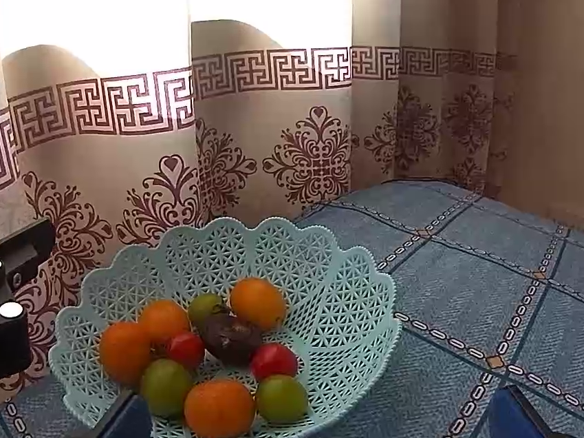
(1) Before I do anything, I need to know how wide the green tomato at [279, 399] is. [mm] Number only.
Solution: 29
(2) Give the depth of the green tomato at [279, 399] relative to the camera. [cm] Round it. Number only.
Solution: 23
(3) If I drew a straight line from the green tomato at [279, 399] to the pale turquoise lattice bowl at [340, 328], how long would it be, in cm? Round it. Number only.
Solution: 8
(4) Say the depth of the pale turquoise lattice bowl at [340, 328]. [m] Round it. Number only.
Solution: 0.29
